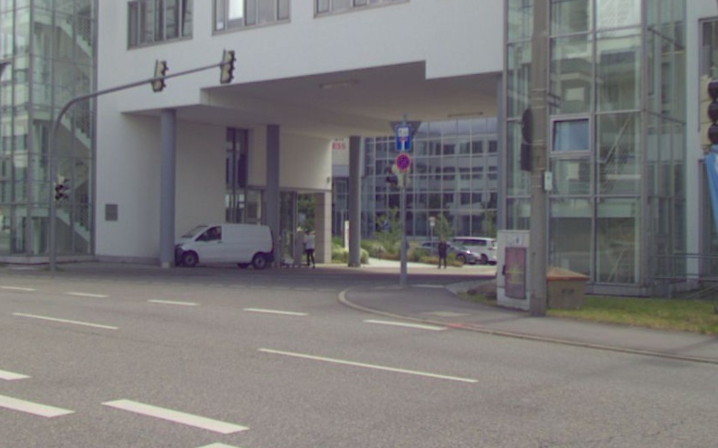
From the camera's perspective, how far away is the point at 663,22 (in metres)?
21.4

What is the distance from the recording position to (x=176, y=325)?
11.6 metres

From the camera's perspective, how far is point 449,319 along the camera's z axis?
514 inches

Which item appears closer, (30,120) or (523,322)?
(523,322)

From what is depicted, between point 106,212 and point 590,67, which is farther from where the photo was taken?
point 106,212

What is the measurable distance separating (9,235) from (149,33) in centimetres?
1053

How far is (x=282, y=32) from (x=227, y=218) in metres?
9.32

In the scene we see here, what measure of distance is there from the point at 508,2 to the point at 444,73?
325 cm

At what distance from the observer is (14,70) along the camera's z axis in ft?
110

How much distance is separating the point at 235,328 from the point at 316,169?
3629cm

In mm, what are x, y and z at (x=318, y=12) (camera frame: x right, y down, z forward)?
(-1392, -7043, 30691)

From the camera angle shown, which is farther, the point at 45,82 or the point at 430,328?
the point at 45,82

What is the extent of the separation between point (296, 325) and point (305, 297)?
4547mm

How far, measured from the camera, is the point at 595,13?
21.1 meters

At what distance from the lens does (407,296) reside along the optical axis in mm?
16286

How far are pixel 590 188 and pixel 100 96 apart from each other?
68.8 feet

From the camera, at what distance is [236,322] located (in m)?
12.1

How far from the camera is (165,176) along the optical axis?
35.5 m

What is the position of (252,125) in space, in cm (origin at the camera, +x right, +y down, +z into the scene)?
(-518, -466, 4330)

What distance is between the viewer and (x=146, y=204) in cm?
3772

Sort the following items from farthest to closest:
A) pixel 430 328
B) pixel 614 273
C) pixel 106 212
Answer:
1. pixel 106 212
2. pixel 614 273
3. pixel 430 328

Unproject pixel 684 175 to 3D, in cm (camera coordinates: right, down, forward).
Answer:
(785, -115, 2293)

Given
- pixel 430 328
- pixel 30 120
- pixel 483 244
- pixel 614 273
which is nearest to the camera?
pixel 430 328
